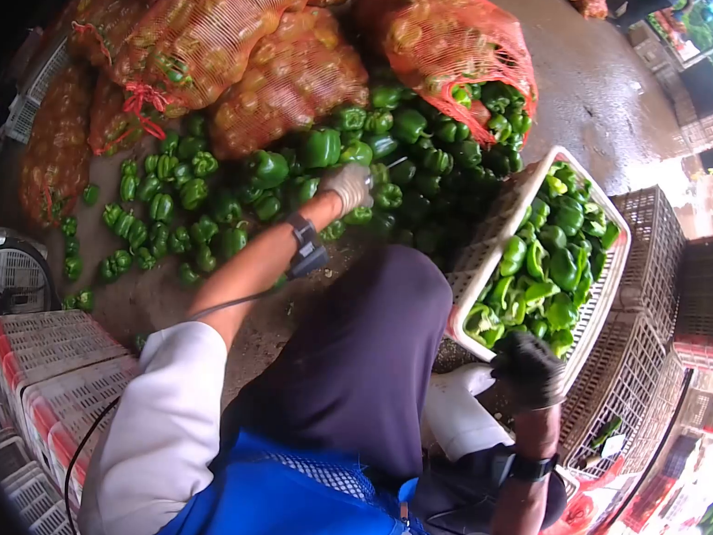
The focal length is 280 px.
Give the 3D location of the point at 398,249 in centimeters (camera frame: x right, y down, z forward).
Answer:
(3.9, -1.7, 26.5)

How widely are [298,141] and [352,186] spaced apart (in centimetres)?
27.3

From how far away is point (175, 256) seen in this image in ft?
2.168

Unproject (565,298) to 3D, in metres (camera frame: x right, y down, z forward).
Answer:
(0.430, 0.062, 0.467)

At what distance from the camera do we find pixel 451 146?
2.086 ft

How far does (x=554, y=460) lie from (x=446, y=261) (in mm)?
539

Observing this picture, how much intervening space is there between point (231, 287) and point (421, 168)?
0.554 metres

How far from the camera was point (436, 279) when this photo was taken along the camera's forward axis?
0.256 m

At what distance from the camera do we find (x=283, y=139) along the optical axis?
643 mm

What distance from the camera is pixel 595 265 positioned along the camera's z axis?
517 millimetres

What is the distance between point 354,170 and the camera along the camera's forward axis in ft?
1.471

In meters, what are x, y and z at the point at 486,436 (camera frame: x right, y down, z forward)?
(0.248, 0.332, 0.441)

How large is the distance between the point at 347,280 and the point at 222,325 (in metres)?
0.145

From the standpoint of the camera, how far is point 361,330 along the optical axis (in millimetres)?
256

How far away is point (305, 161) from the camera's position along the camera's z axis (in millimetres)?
618

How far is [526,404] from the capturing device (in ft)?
0.906

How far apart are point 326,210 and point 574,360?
0.615 meters

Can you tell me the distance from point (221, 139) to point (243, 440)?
0.654 metres
